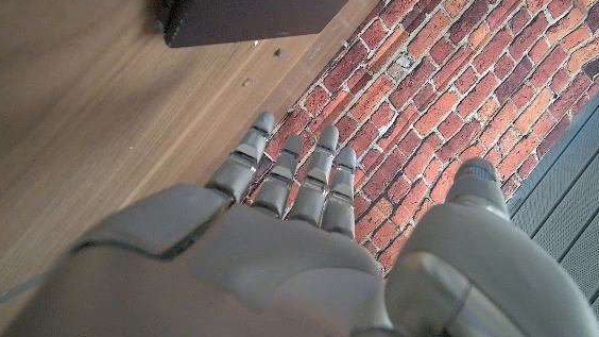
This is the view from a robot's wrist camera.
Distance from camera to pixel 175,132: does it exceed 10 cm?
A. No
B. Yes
B.
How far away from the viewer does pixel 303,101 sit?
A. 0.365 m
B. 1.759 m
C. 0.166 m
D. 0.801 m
D.
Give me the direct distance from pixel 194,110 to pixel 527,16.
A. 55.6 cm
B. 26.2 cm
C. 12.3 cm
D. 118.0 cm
D.
